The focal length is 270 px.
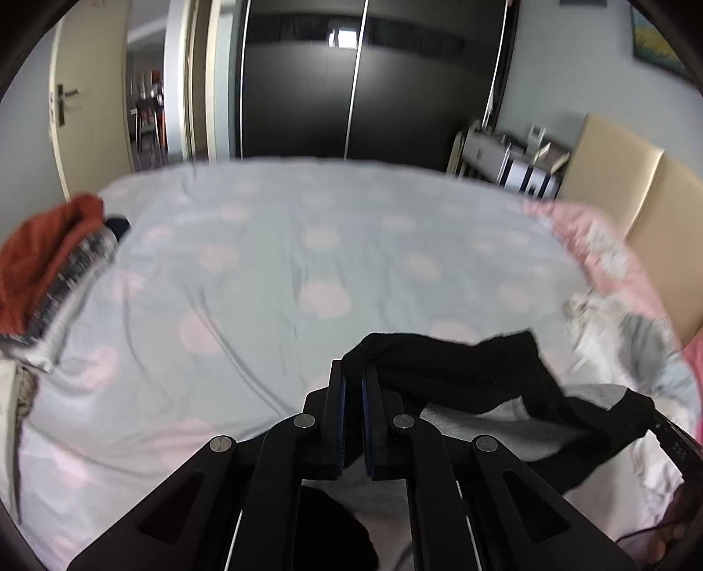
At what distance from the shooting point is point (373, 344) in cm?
13.0

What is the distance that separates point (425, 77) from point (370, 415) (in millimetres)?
1857

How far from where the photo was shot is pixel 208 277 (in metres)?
0.361

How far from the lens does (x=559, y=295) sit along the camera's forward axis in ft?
1.528

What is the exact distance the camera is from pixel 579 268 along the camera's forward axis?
1.893 ft

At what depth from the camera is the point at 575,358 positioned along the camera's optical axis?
0.345 metres

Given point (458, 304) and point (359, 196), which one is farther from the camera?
point (359, 196)

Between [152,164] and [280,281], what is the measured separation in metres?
3.028

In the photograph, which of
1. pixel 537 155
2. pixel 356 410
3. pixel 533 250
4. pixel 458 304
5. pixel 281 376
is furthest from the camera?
pixel 537 155

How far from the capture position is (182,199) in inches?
20.67

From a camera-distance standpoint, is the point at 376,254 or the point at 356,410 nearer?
the point at 356,410

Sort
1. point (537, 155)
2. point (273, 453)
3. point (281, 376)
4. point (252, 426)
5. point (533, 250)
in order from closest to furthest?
point (273, 453), point (252, 426), point (281, 376), point (533, 250), point (537, 155)

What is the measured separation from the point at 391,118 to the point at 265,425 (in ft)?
5.791

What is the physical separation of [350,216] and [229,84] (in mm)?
1485

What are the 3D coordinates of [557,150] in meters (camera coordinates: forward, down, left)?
(0.969, -0.791, -1.103)

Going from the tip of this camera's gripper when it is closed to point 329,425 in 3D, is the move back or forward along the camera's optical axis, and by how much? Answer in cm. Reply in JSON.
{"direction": "back", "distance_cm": 5.3}

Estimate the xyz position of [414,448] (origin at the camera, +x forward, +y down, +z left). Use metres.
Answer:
(0.063, 0.040, -0.017)

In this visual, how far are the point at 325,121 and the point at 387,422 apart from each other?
5.857 ft

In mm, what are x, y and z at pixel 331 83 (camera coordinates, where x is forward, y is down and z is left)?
(1254, -1298, 120)

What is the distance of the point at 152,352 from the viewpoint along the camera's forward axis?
0.852ft

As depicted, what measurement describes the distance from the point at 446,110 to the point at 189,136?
8.617 feet

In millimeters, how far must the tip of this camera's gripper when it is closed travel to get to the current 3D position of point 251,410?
168

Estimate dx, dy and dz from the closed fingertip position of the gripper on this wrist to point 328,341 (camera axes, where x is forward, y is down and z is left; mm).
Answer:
(188, 16, 26)

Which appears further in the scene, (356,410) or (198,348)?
(198,348)

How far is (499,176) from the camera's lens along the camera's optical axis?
1011mm

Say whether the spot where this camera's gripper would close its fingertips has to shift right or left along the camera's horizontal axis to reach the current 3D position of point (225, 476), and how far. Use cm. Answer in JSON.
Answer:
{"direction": "left", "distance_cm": 3.2}

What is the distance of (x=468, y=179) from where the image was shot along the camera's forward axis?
133.4 centimetres
